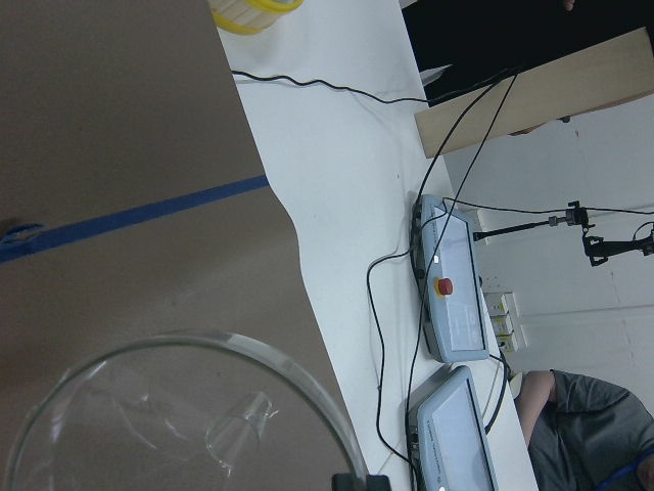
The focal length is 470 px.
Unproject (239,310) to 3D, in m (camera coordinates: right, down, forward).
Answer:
(-0.065, 0.047, 0.355)

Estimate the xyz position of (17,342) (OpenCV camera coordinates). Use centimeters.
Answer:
(-15.6, 4.8, 23.8)

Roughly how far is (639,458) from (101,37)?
5.463 feet

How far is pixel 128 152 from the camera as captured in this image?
1.006ft

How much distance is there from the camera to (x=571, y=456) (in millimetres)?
1463

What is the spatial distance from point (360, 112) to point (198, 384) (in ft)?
2.090

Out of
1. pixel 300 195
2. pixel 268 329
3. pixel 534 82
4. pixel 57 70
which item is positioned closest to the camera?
pixel 57 70

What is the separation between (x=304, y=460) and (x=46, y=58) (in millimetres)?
264

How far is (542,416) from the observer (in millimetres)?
1559

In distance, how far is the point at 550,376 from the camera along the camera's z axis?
159.9 cm

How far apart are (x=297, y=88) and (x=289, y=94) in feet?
0.081

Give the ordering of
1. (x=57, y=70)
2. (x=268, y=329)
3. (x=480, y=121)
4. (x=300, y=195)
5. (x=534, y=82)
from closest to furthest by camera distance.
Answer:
(x=57, y=70) < (x=268, y=329) < (x=300, y=195) < (x=534, y=82) < (x=480, y=121)

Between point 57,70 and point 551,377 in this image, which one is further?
point 551,377

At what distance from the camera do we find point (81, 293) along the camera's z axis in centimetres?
26.7

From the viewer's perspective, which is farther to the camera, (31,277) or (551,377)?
(551,377)

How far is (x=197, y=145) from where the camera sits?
0.353 meters

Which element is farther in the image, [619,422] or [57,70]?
[619,422]

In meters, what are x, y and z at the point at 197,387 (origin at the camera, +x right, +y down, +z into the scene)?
(-0.058, 0.062, 0.212)

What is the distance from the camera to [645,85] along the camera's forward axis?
0.727 metres

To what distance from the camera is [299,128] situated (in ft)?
2.077

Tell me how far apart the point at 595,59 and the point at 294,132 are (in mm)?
514

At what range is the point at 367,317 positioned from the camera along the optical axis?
680 millimetres

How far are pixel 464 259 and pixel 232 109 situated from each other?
66.9cm
